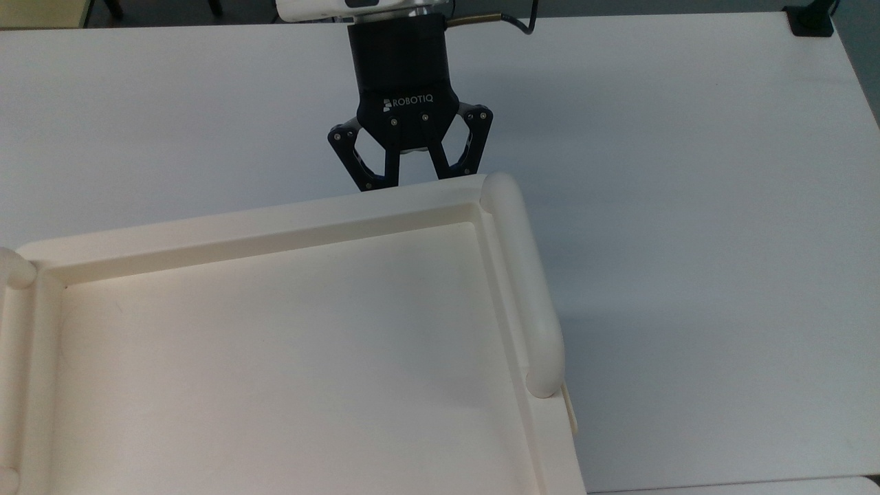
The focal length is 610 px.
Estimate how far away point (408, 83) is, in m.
0.46
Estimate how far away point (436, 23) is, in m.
0.46
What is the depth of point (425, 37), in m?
0.46
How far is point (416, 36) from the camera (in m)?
0.45
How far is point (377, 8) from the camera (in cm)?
44.9
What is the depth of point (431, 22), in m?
0.46
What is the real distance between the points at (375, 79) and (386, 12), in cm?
4.9
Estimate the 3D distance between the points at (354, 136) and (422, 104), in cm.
6.2
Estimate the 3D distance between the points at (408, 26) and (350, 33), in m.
0.05
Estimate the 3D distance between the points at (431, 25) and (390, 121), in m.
0.08
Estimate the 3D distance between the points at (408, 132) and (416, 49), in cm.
6.9
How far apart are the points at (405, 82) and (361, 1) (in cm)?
6.8
